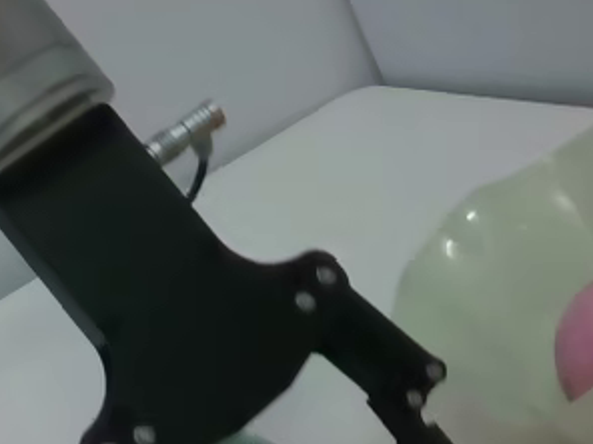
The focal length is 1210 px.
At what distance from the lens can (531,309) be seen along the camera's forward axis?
0.520 metres

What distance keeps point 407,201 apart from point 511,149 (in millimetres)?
69

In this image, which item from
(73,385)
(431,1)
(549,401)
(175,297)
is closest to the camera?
(175,297)

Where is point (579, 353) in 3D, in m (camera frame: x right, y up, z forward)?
(0.096, -0.045, 0.421)

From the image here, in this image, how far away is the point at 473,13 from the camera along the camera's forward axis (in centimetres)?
80.7

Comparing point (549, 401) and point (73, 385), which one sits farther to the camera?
point (73, 385)

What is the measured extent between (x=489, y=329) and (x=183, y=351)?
22.1 centimetres

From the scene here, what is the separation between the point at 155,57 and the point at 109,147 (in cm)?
59.0

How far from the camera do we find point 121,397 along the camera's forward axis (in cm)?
30.7

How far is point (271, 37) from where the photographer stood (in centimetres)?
93.0

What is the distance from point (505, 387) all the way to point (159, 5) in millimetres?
505

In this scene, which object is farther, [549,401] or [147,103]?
[147,103]

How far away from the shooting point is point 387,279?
642 millimetres

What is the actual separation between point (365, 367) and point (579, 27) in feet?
1.418

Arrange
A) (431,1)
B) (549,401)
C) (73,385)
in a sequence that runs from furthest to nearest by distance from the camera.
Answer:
1. (431,1)
2. (73,385)
3. (549,401)

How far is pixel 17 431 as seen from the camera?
0.655 m

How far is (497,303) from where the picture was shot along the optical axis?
51.6 cm

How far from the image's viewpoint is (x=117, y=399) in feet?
1.005

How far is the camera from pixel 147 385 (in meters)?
0.308

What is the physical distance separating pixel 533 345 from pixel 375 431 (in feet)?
0.245

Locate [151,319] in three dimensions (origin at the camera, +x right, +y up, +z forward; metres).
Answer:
(-0.038, -0.025, 0.313)

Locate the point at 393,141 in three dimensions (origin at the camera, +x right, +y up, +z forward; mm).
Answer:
(65, 55, 824)
